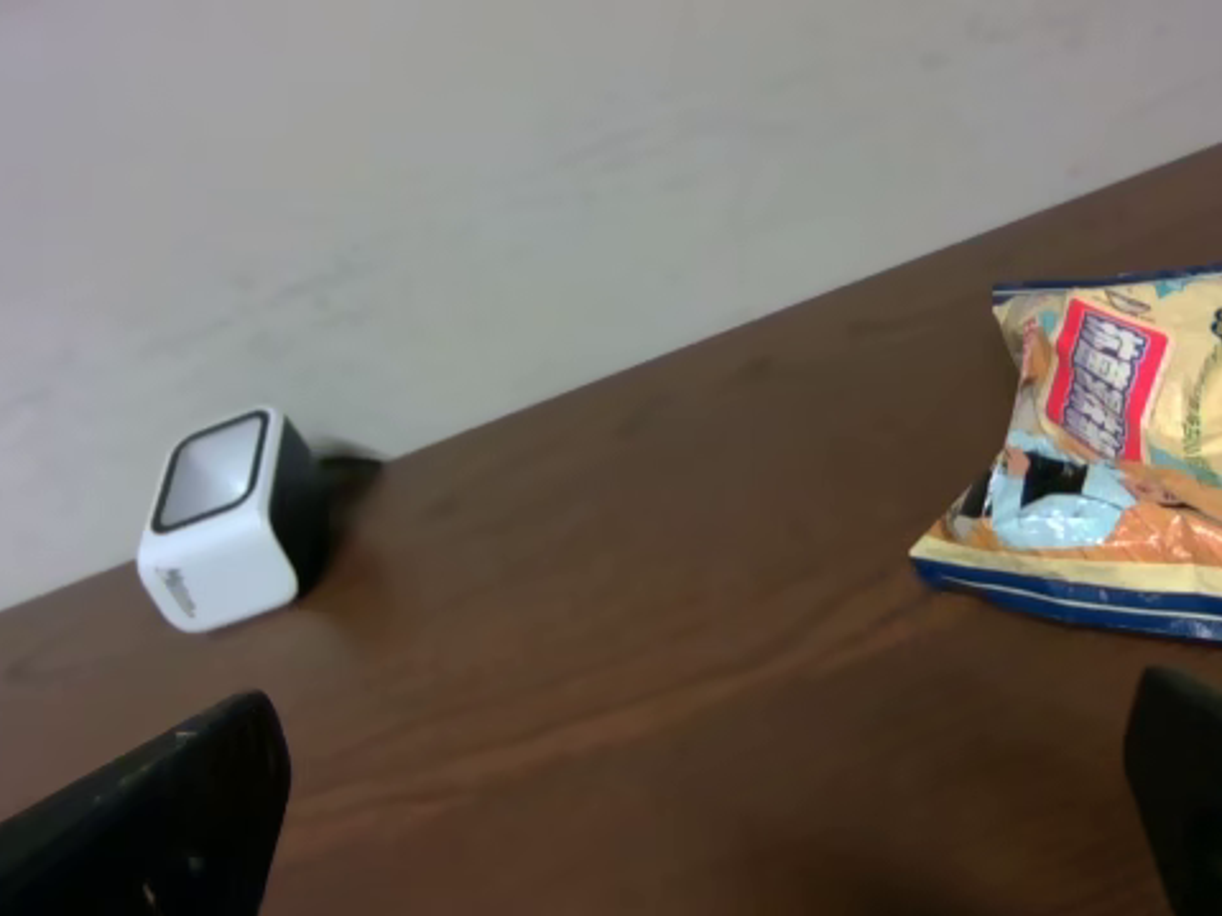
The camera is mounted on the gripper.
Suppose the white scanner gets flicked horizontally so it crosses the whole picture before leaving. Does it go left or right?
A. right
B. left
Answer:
A
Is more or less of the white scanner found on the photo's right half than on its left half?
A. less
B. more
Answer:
A
